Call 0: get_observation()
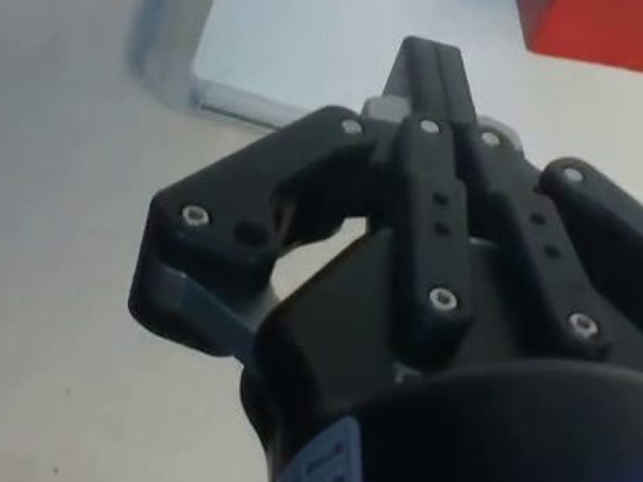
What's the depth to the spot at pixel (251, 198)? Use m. 0.168 m
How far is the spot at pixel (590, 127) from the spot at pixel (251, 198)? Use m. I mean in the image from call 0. 0.257 m
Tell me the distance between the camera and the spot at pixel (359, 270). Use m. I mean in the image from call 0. 0.157 m
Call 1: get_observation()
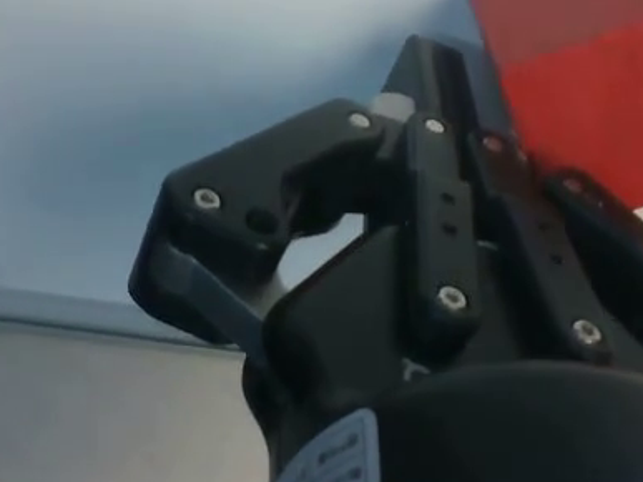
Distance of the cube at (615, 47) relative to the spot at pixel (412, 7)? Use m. 0.078 m
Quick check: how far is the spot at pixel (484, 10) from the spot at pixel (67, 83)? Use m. 0.118 m
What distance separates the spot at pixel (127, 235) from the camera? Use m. 0.314 m
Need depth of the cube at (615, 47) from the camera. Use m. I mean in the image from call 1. 0.209 m
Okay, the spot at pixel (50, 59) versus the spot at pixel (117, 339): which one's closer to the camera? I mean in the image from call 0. the spot at pixel (50, 59)
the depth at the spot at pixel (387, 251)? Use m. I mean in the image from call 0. 0.163 m
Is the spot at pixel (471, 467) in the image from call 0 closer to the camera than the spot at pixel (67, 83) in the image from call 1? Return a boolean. true
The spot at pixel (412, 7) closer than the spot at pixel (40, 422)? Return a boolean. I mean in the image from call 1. true
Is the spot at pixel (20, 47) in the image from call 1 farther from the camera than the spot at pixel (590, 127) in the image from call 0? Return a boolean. false
